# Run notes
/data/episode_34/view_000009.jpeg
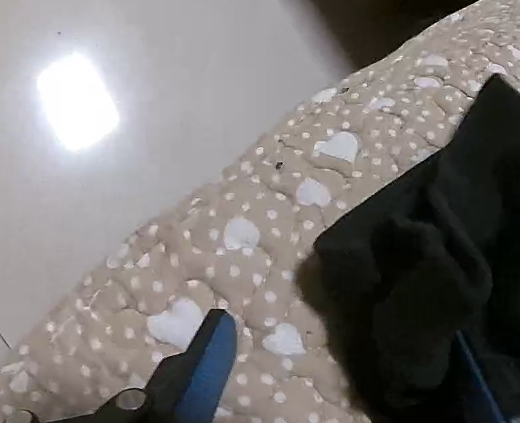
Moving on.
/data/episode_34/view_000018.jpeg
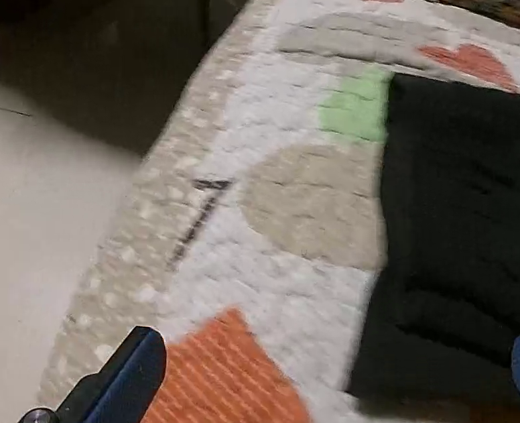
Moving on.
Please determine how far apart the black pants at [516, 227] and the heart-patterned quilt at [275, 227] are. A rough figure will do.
Around 5 inches, point to point.
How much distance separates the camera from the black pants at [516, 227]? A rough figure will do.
The depth is 6 inches.
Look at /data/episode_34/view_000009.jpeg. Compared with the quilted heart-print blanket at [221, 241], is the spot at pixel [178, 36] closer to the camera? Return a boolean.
False
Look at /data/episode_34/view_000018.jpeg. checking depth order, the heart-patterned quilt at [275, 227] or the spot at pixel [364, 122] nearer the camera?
The heart-patterned quilt at [275, 227] is nearer the lens.
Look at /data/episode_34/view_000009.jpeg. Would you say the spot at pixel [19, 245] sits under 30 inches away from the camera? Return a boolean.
True
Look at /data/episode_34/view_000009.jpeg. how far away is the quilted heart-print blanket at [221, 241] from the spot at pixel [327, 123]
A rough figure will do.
roughly 3 inches
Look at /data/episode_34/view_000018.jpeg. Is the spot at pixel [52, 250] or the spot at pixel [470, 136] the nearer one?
The spot at pixel [470, 136], by the look of it.
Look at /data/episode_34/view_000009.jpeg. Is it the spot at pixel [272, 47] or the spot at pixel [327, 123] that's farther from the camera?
It would be the spot at pixel [272, 47].
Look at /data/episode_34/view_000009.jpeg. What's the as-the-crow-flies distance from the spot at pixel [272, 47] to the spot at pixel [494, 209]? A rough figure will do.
18 inches
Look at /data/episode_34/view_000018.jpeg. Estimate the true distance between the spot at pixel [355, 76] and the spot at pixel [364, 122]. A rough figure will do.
Around 2 inches.
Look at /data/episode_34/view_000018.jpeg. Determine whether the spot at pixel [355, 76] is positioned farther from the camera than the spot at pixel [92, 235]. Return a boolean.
False
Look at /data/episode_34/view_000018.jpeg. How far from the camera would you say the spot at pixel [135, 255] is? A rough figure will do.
I'd say 9 inches.
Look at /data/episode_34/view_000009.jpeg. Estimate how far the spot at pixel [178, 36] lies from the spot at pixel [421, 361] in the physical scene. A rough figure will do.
Roughly 18 inches.
